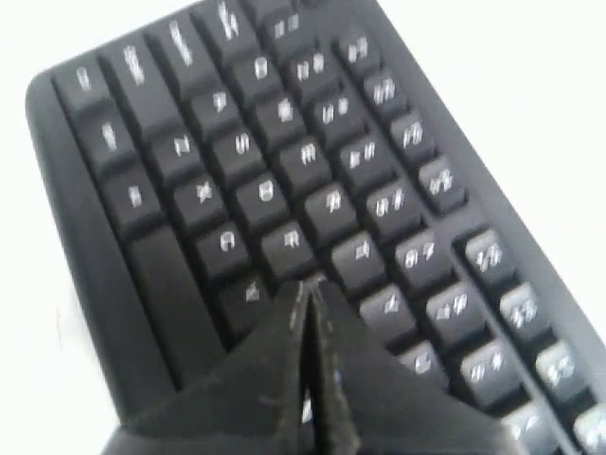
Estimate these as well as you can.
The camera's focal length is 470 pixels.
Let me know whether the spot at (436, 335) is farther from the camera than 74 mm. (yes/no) Yes.
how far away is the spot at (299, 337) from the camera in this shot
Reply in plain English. It's 87 mm away.
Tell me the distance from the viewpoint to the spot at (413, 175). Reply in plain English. It's about 160 mm away.
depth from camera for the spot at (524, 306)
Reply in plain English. That's 147 mm.
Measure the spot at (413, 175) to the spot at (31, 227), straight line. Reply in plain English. 141 mm or so.
